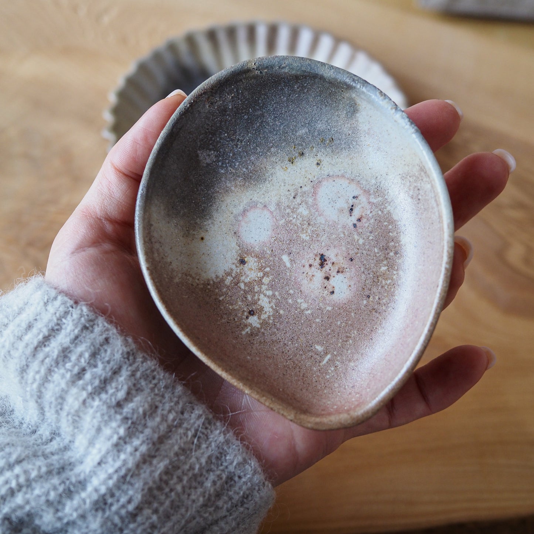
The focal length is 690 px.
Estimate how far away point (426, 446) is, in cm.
25.8
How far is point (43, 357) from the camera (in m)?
0.191
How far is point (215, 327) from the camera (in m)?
0.206
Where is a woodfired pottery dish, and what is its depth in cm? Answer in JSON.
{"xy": [298, 237], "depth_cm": 21.3}
